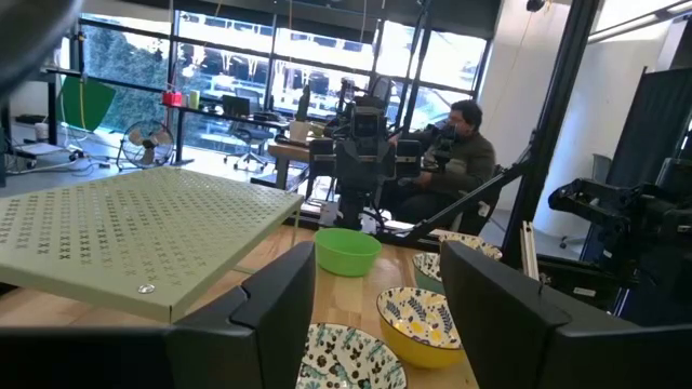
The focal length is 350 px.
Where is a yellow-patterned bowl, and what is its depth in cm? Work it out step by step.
Location: (407, 306)
Edges: (404, 287), (432, 368)
Size in pixels = √((432 − 404)² + (368 − 287)²) = 86 px
Physical size ≈ 10.7 cm
Depth = focal length × physical size / size in pixels = 350 × 10.7 / 86 = 43.5 cm
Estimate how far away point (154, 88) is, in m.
3.777
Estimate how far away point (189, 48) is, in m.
3.727
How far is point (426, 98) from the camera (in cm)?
372.4
